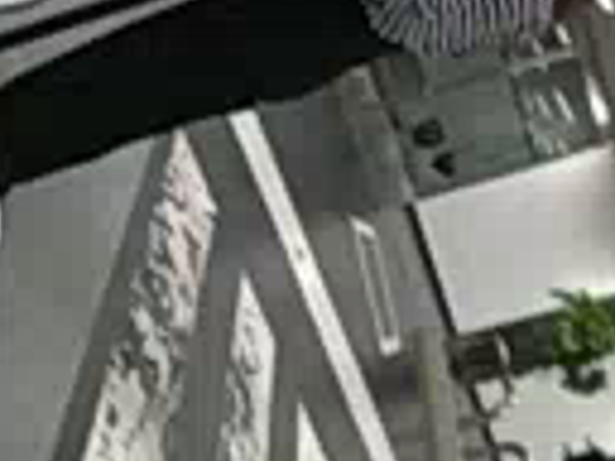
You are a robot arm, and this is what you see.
In this picture, how far from the camera is the spot at pixel (199, 199)?
roughly 4.16 m

How far off is the spot at pixel (132, 324) from whoever took this picture?
roughly 3.14 m

How far does the camera sit from the spot at pixel (401, 170)?
roughly 7.39 m

Is the spot at pixel (425, 103) more than 13 m from where the picture was taken? (Y/N)
N

Between the spot at pixel (247, 60) and the spot at pixel (228, 391), which is further from where the shot was taken?
the spot at pixel (228, 391)

